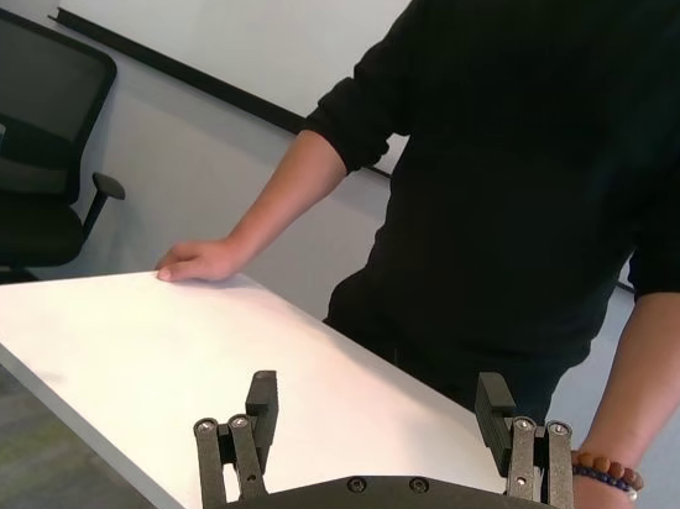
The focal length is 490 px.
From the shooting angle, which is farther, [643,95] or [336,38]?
[336,38]

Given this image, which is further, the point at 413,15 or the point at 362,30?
the point at 362,30

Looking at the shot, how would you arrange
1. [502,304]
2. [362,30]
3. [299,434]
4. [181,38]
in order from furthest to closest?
[181,38] > [362,30] > [502,304] > [299,434]

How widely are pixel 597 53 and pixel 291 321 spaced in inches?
18.85

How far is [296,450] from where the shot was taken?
1.350 feet

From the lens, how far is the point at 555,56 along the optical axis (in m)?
0.523

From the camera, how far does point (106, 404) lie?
0.369 meters

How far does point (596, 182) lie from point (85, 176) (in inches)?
70.95

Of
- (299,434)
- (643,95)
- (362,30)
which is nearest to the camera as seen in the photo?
(299,434)

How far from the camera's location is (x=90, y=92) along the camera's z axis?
5.627ft

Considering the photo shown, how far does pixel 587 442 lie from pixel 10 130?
187.3cm

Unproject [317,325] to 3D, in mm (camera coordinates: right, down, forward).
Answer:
(-32, 99, 683)

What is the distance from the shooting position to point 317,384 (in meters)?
0.529

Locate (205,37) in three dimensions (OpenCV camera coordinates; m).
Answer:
(-0.436, -0.706, 1.578)

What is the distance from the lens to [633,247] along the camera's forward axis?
59.2 cm

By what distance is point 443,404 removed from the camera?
2.000 feet

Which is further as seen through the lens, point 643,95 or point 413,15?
point 413,15

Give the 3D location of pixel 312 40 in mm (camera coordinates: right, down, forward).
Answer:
(-82, -630, 1425)

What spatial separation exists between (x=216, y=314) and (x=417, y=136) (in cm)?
35.4

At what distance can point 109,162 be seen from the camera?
1.789m

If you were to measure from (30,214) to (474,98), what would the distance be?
1518mm

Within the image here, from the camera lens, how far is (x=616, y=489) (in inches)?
17.37

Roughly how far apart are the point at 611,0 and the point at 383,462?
520 millimetres
